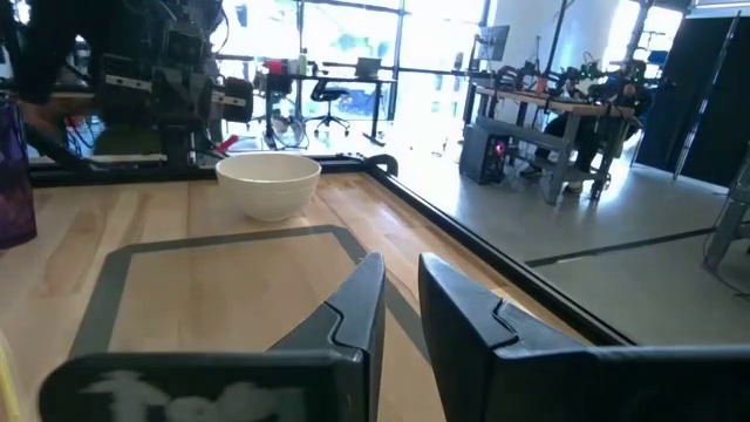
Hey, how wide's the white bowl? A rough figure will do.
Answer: ~13 cm.
